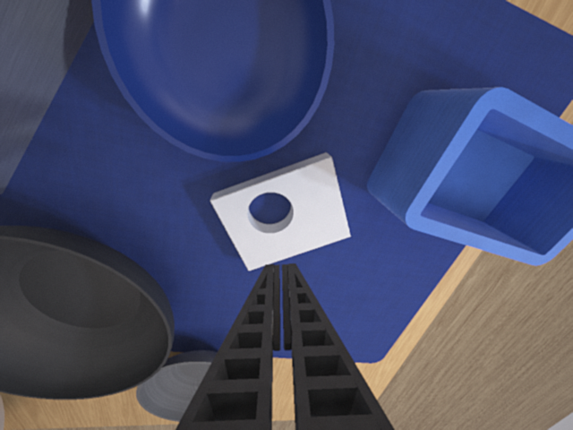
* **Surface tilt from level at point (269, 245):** 0°
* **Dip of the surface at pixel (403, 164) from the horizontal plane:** 90°
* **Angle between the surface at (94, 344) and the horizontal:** 29°
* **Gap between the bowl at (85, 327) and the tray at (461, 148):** 0.15 m
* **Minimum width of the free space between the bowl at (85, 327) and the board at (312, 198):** 0.05 m
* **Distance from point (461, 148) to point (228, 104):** 0.12 m
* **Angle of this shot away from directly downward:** 28°
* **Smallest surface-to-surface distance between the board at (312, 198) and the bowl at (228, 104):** 0.02 m
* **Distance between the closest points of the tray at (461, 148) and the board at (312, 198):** 0.02 m
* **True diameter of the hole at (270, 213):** 0.03 m
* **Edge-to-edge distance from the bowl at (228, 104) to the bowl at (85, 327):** 0.07 m
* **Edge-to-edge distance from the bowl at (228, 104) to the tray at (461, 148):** 0.06 m
